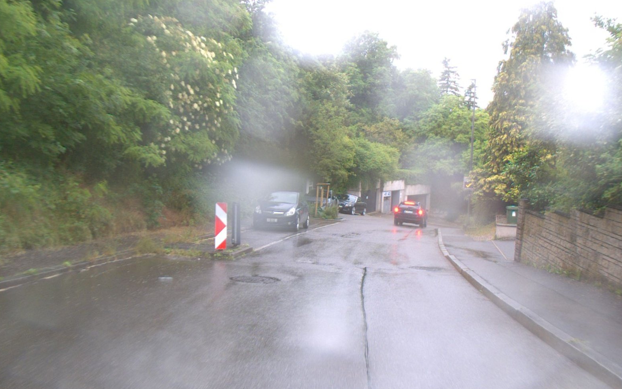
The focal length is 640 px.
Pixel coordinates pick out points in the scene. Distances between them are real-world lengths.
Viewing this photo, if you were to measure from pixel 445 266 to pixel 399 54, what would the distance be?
64.7 meters

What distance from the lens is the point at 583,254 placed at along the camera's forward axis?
1141cm

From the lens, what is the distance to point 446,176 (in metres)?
73.0

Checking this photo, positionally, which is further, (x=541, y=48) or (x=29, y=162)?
(x=541, y=48)

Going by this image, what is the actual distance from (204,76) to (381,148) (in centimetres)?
4158

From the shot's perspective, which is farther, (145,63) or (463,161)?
(463,161)

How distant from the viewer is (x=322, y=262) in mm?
14296

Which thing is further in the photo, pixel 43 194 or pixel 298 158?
pixel 298 158

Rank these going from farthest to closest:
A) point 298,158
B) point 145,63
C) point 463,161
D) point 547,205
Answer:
point 463,161 → point 298,158 → point 145,63 → point 547,205

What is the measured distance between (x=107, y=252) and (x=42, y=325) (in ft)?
8.12

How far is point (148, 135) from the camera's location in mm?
18202

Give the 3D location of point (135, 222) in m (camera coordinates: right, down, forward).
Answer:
(-4.64, 0.69, 17.18)

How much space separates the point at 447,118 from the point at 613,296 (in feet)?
206

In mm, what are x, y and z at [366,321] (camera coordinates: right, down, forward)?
(665, 1463, 7790)

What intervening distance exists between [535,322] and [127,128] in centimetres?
1124

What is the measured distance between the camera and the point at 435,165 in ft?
224

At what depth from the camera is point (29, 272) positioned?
396 inches

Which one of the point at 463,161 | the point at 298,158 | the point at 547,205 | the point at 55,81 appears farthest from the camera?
the point at 463,161

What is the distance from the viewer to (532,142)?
574 inches

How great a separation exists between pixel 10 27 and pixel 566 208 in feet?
36.6

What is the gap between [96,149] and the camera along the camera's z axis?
17399 millimetres

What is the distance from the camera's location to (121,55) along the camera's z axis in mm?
17635

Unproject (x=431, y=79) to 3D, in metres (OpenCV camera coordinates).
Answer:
(13.78, -12.61, 73.26)
